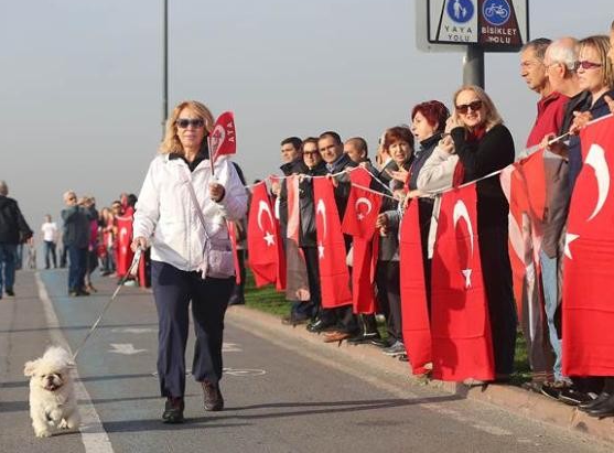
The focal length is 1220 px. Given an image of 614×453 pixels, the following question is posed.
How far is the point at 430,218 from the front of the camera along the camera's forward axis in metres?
10.1

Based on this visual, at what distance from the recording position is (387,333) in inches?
525

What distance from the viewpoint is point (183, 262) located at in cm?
850

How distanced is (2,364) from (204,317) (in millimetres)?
4412

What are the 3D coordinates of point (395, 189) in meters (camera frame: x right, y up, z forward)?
(0.85, 0.36, 11.84)

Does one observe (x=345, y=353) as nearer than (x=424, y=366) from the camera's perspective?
No

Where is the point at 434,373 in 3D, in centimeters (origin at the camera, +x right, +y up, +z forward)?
(97, -111, 931)

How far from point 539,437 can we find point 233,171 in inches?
112

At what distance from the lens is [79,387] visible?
34.1 ft

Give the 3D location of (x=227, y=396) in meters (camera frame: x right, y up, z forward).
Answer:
(-0.62, -1.34, 9.64)

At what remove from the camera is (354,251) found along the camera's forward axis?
12.4 meters

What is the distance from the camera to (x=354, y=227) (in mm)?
12306

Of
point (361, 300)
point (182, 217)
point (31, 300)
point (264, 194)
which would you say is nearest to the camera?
point (182, 217)

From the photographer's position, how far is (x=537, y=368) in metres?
8.55

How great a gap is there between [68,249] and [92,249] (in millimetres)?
4307

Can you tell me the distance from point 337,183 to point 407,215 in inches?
135

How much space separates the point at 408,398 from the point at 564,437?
2021 millimetres

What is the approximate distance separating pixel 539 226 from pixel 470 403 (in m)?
1.59

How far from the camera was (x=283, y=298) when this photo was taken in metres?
20.2

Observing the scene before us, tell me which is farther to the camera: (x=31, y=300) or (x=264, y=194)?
(x=31, y=300)

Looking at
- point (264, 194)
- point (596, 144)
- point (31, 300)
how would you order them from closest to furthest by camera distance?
point (596, 144) → point (264, 194) → point (31, 300)

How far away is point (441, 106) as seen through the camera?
10044 millimetres

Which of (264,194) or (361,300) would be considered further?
(264,194)
